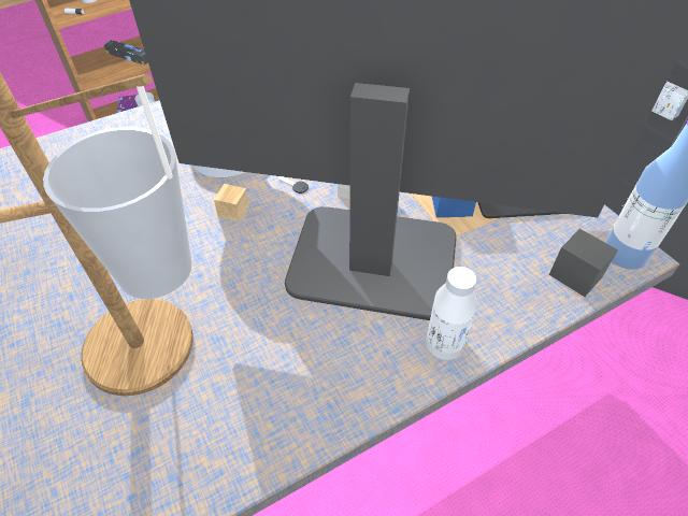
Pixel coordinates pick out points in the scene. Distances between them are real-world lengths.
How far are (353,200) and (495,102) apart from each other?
0.624 ft

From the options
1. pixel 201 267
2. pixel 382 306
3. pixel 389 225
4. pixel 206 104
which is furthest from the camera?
pixel 201 267

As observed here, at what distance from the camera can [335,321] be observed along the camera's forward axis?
0.696 metres

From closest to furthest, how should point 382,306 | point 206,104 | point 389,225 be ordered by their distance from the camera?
point 206,104
point 389,225
point 382,306

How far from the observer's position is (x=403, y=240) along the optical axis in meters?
0.771

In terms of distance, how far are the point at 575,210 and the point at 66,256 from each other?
676 mm

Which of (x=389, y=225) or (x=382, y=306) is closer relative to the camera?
(x=389, y=225)

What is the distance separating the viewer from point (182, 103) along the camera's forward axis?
2.003 ft

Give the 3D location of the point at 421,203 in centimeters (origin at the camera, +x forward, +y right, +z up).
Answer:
(83.3, 11.9, 8.3)

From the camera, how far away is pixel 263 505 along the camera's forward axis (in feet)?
1.869

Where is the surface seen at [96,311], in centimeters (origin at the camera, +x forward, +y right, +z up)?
(70.8, -32.4, -7.0)

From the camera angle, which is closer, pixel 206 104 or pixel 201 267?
pixel 206 104

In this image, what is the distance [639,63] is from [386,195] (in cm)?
27.0

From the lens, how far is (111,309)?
1.942 feet

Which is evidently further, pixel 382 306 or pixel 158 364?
pixel 382 306

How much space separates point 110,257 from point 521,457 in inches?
54.13

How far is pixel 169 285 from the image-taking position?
0.403 meters

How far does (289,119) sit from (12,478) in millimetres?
484

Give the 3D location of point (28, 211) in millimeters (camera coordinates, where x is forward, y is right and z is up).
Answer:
(468, -274, 41)

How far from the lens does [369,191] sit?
2.035 feet

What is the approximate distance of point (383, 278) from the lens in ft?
2.385

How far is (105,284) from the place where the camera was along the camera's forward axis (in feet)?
1.846

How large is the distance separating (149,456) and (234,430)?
0.305ft
